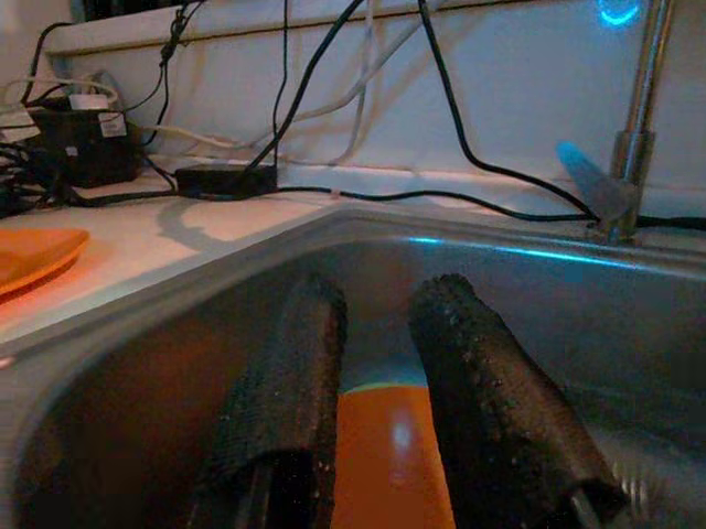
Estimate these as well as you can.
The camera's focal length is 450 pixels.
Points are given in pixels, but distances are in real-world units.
distance between pixel (x=349, y=185) and pixel (x=686, y=133) = 0.33 m
distance between pixel (x=108, y=287) and pixel (x=692, y=417) = 0.45 m
distance between pixel (x=172, y=255) and pixel (x=268, y=107) = 0.26 m
camera-to-pixel (x=268, y=107) distance = 0.55 m
pixel (x=462, y=298) observed depth = 0.09 m
lens-to-pixel (x=692, y=417) distance = 0.34 m
camera-nearest of pixel (x=686, y=133) and pixel (x=108, y=287) = pixel (x=108, y=287)
range to pixel (x=172, y=255) = 0.37 m
